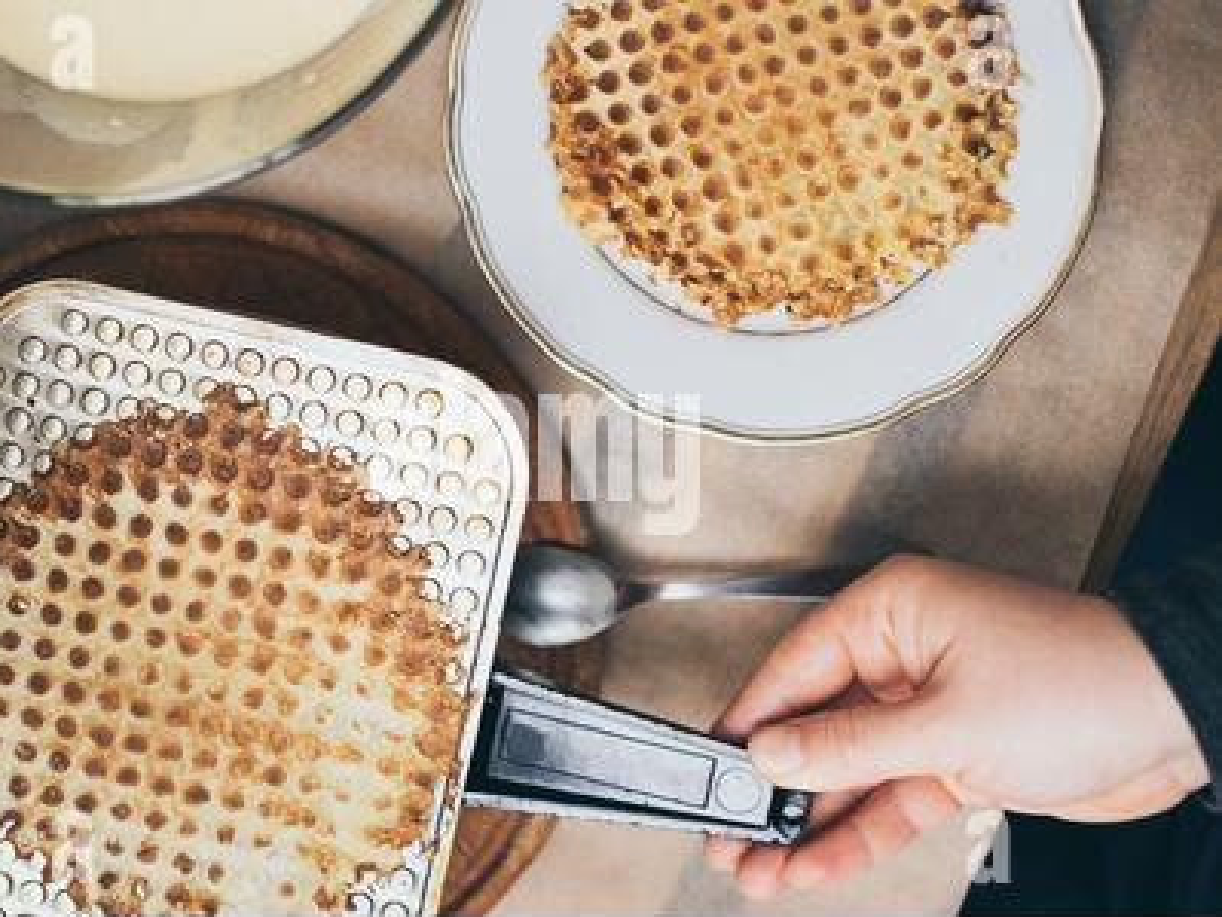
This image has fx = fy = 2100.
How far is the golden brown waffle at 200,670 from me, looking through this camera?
611 mm
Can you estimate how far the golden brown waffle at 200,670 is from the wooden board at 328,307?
125 mm
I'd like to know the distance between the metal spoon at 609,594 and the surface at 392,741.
91 mm
